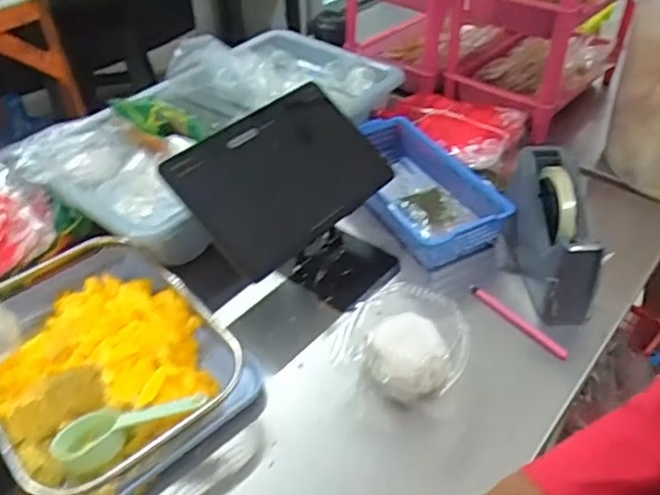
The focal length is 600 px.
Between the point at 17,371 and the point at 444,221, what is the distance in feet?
1.65

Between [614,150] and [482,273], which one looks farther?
[614,150]

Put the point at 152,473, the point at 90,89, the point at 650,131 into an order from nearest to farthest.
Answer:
1. the point at 152,473
2. the point at 650,131
3. the point at 90,89

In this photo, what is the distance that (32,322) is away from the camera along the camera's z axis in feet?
2.25

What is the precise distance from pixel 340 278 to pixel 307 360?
0.420ft

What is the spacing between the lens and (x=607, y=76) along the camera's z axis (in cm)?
100.8

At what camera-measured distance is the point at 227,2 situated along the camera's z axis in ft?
8.84

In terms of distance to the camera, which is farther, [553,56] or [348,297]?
[553,56]

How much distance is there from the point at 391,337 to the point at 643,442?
0.849ft

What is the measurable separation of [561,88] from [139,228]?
639 millimetres

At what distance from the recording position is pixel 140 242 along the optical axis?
2.194 ft

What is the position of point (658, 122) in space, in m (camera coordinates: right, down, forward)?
(0.422, -0.160, 0.773)

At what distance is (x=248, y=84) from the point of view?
781 millimetres

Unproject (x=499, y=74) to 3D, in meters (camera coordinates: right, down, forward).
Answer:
(0.266, -0.271, 0.945)

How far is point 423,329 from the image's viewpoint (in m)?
0.61

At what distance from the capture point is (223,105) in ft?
2.70

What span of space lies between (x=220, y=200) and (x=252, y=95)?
0.21 metres

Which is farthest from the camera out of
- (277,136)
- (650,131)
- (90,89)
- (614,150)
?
(90,89)

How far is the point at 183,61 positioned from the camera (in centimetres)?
85.8

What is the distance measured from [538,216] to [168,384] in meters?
0.46

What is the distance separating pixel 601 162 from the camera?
91.7 cm

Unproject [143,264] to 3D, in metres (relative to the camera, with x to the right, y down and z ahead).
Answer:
(-0.231, 0.021, 0.745)
